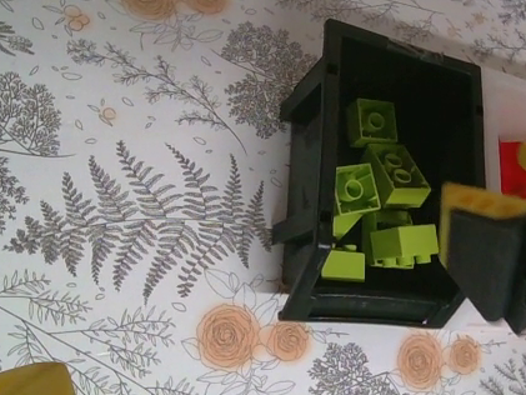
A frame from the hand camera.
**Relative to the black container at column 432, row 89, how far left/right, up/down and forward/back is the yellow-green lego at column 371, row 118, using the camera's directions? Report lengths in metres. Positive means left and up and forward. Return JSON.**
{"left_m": 0.041, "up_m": -0.017, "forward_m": 0.018}

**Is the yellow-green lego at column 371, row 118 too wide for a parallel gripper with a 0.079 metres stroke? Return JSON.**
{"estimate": false}

